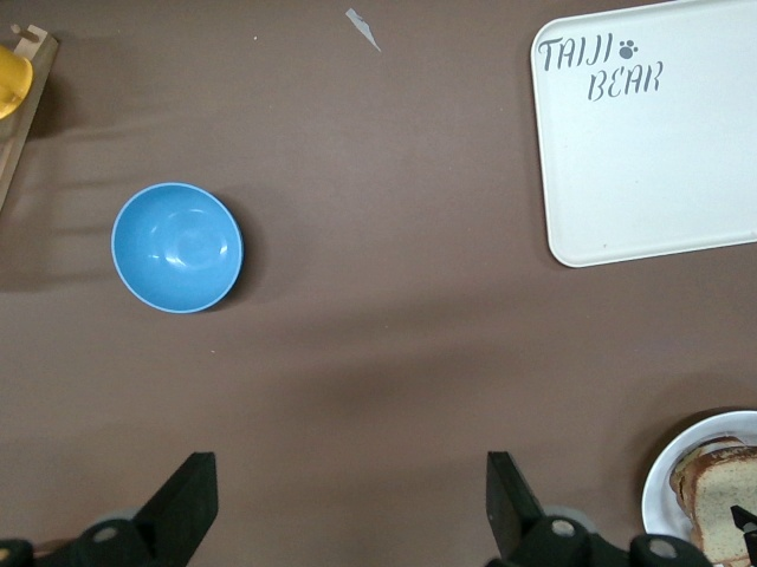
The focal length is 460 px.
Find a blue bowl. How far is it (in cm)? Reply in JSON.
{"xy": [178, 239], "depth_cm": 50.8}
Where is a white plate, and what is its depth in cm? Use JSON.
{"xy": [664, 516], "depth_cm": 55.5}
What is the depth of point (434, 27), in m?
0.485
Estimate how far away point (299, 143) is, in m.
0.502
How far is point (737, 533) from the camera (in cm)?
51.7
